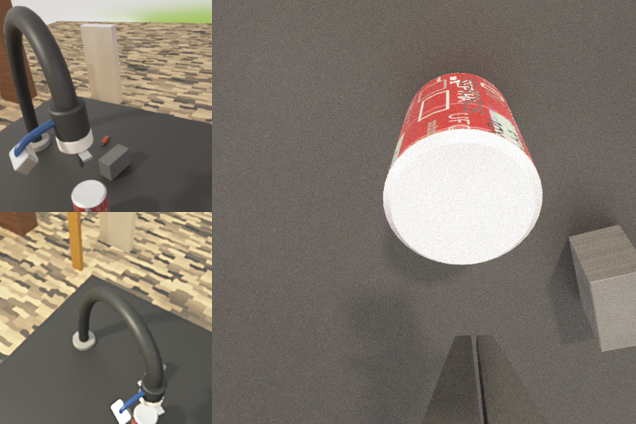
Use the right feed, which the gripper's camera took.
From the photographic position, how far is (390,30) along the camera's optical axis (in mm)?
225

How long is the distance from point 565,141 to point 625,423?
422mm

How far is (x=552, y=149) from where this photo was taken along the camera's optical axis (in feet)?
0.855

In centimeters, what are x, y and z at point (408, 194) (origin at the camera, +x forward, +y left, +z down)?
(16.1, 0.7, -0.8)

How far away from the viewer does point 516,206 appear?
0.529ft

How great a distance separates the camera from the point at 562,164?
0.876ft

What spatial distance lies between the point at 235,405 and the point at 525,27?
0.552 metres

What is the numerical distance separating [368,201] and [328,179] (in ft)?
0.115

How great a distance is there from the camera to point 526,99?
0.242m

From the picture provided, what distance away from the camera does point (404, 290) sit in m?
0.351

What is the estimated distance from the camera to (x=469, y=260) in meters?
0.181

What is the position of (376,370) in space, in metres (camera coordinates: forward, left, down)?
(0.426, 0.056, 0.186)

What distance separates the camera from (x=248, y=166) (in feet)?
0.934

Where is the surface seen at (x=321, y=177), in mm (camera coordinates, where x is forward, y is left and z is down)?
(286, 80, -27)

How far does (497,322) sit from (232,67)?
0.317 metres

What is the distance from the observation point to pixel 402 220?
17.0 cm

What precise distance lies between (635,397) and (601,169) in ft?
1.090
